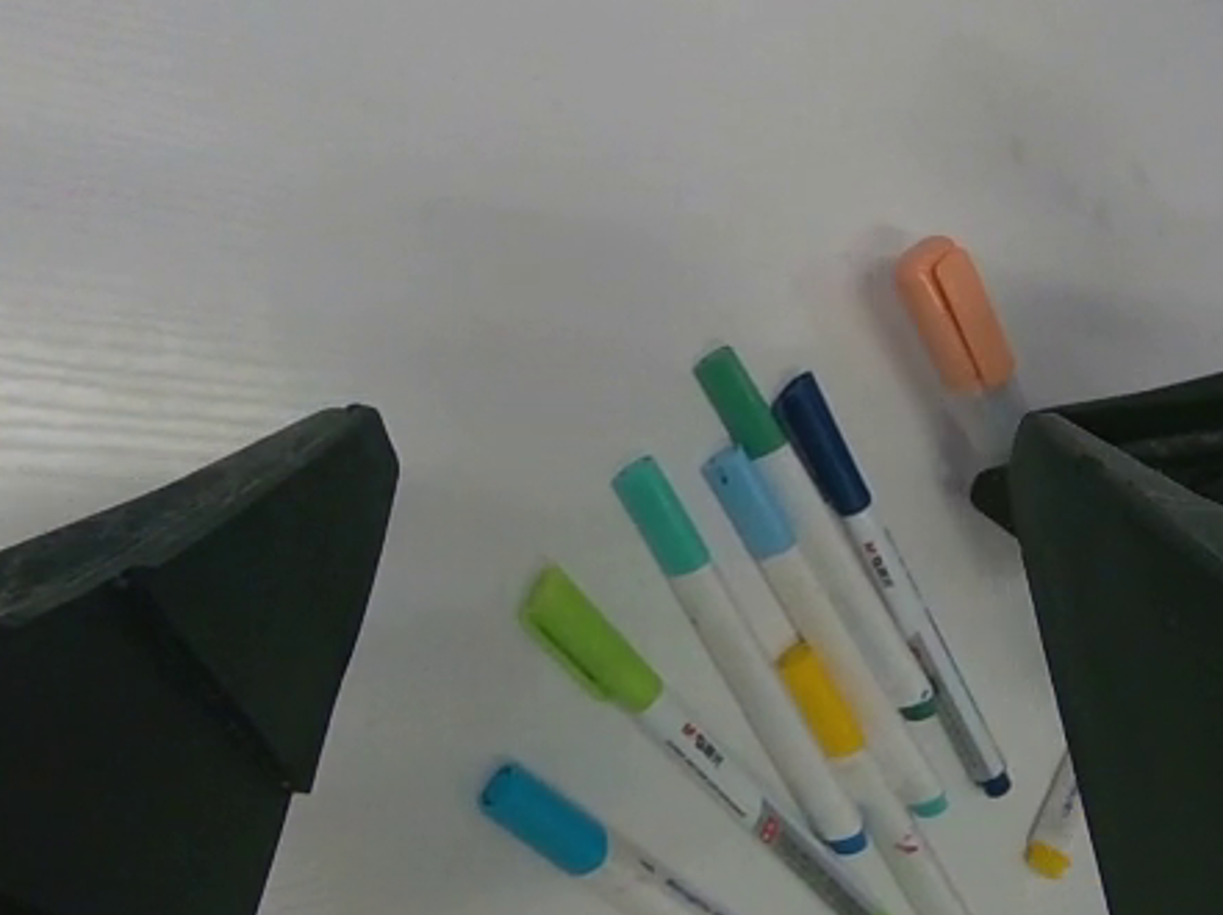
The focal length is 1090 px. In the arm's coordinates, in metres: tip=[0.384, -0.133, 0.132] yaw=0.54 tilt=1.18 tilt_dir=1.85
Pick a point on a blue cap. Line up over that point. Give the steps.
Blue cap: at (517, 799)
Going straight down, the gripper lands at: (428, 474)
Gap right in the image ≈ 0.023 m
Gap up in the image ≈ -0.072 m
Image right, in the arm's axes = (cos(yaw), sin(yaw)) = (cos(0.54), sin(0.54)) = (0.858, 0.514)
Image up, in the arm's axes = (-sin(yaw), cos(yaw)) = (-0.514, 0.858)
Move = gap right × image right + gap up × image up = 0.023 × (0.858, 0.514) + (-0.072) × (-0.514, 0.858) = (0.057, -0.050) m
Goal = tip + move = (0.384, -0.133) + (0.057, -0.050) = (0.441, -0.183) m
Length of the move = √(0.057² + (-0.050)²) = 0.076 m
Lined up already (within 0.02 m)? 0.076 ≥ 0.02, so no
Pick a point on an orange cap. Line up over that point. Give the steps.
Orange cap: at (944, 289)
Going straight down, the gripper lands at: (428, 474)
Gap right in the image ≈ 0.133 m
Gap up in the image ≈ 0.056 m
Image right, in the arm's axes = (cos(yaw), sin(yaw)) = (cos(0.54), sin(0.54)) = (0.858, 0.514)
Image up, in the arm's axes = (-sin(yaw), cos(yaw)) = (-0.514, 0.858)
Move = gap right × image right + gap up × image up = 0.133 × (0.858, 0.514) + 0.056 × (-0.514, 0.858) = (0.085, 0.116) m
Goal = tip + move = (0.384, -0.133) + (0.085, 0.116) = (0.469, -0.017) m
Length of the move = √(0.085² + 0.116²) = 0.144 m
Lined up already (within 0.02 m)? 0.144 ≥ 0.02, so no
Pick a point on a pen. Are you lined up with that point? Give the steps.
Pen: at (802, 406)
Going straight down, the gripper lands at: (428, 474)
Gap right in the image ≈ 0.101 m
Gap up in the image ≈ 0.023 m
Image right, in the arm's axes = (cos(yaw), sin(yaw)) = (cos(0.54), sin(0.54)) = (0.858, 0.514)
Image up, in the arm's axes = (-sin(yaw), cos(yaw)) = (-0.514, 0.858)
Move = gap right × image right + gap up × image up = 0.101 × (0.858, 0.514) + 0.023 × (-0.514, 0.858) = (0.075, 0.072) m
Goal = tip + move = (0.384, -0.133) + (0.075, 0.072) = (0.459, -0.061) m
Length of the move = √(0.075² + 0.072²) = 0.104 m
Lined up (within 0.02 m)? 0.104 ≥ 0.02, so no
